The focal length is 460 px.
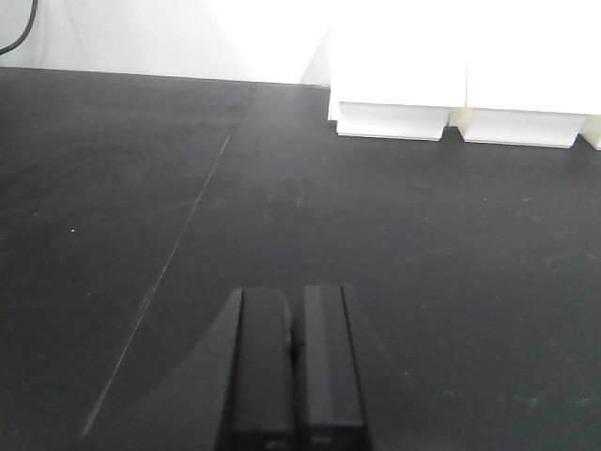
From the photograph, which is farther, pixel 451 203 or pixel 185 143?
pixel 185 143

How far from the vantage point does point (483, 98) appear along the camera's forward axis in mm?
534

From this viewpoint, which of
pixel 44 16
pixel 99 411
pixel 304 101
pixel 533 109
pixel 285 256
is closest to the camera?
pixel 99 411

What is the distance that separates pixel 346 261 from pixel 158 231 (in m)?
0.16

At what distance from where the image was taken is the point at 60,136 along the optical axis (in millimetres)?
555

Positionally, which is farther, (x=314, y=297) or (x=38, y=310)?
(x=38, y=310)

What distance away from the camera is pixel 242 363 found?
3.37 inches

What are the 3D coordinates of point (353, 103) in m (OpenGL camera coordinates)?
(0.073, 0.121, -0.556)

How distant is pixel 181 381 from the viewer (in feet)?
0.26

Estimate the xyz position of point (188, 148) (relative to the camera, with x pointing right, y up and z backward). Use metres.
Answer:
(-0.120, 0.065, -0.538)

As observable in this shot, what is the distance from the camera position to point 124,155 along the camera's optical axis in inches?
20.40

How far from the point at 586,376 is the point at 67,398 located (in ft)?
1.01

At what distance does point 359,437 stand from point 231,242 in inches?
12.76

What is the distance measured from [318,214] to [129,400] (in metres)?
0.23

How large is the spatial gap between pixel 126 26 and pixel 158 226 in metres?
0.48

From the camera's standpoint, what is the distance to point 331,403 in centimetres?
7.4

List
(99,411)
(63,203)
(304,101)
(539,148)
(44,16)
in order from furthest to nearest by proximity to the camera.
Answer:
1. (44,16)
2. (304,101)
3. (539,148)
4. (63,203)
5. (99,411)

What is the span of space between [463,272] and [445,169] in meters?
0.18

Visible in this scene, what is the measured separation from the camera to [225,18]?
72.6 centimetres

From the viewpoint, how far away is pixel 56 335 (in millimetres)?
298

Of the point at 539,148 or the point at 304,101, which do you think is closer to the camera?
the point at 539,148

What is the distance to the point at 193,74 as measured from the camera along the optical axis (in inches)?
30.58

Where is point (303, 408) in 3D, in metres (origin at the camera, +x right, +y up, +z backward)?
(0.002, -0.032, -0.075)
